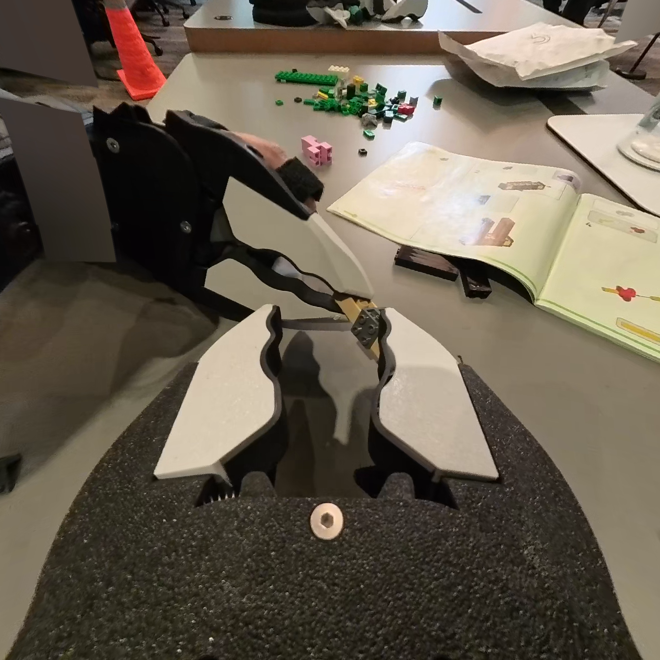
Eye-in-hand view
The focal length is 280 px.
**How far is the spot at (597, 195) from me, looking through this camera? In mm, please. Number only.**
275

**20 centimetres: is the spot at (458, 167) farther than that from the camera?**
yep

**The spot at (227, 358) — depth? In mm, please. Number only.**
93

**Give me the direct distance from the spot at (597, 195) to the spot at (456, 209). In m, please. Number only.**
0.152

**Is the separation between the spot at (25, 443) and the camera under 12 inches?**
yep

